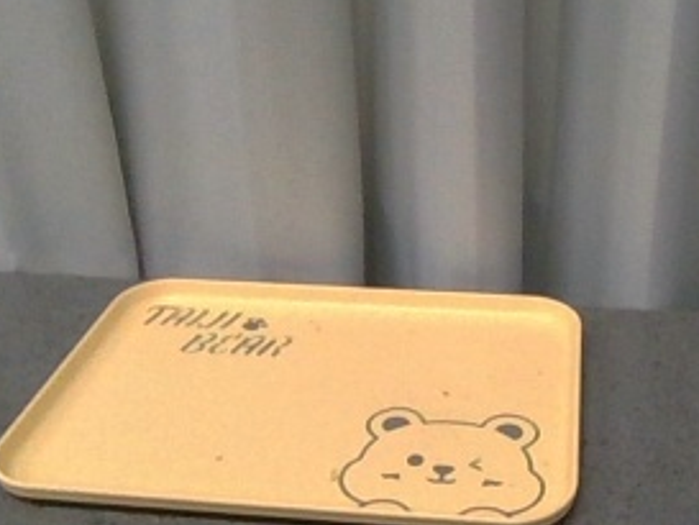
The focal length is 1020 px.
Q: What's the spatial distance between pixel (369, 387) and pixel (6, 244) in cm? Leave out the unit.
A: 31.9
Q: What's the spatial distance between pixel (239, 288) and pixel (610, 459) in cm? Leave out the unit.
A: 30.5
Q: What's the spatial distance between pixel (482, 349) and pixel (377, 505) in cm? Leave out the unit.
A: 16.6
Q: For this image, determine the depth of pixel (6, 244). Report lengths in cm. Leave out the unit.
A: 77.9
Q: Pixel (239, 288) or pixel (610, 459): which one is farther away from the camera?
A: pixel (239, 288)
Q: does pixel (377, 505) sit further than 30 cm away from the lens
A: yes
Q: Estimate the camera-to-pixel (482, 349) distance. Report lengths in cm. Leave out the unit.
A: 65.3
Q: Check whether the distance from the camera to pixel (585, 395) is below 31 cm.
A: no
